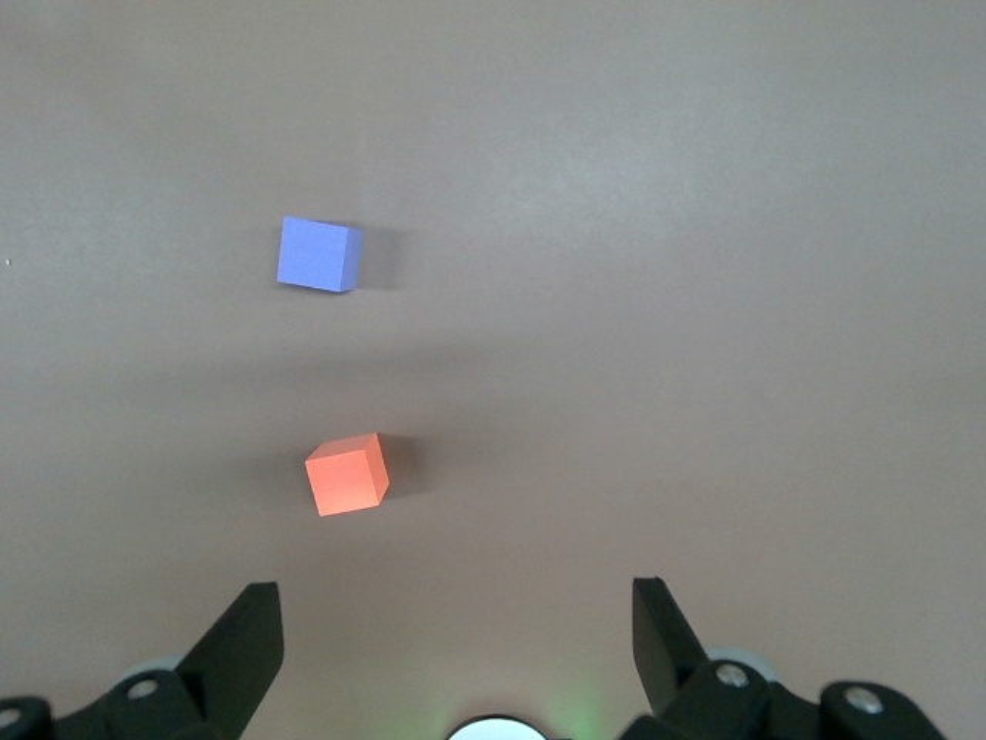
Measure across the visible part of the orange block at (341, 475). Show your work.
Physical size ≈ 7.6 cm
Edges: (310, 482), (384, 467)
Size in the image = √((384 − 310)² + (482 − 467)²) = 76 px
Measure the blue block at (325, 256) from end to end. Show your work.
Physical size ≈ 7.4 cm
Edges: (280, 248), (357, 262)
Size in the image = √((357 − 280)² + (262 − 248)²) = 78 px
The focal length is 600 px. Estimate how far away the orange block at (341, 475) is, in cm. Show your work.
Distance from the camera = focal length × physical size / size in the image = 600 × 7.6 / 76 = 60.0 cm
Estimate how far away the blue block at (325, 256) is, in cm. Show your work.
Distance from the camera = focal length × physical size / size in the image = 600 × 7.4 / 78 = 56.9 cm
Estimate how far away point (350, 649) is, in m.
0.717
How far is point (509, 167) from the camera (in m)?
0.601
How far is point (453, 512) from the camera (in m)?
0.679
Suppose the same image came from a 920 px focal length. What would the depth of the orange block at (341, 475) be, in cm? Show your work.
Distance from the camera = focal length × physical size / size in the image = 920 × 7.6 / 76 = 92.0 cm
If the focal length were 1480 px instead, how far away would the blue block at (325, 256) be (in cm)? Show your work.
Distance from the camera = focal length × physical size / size in the image = 1480 × 7.4 / 78 = 140.4 cm
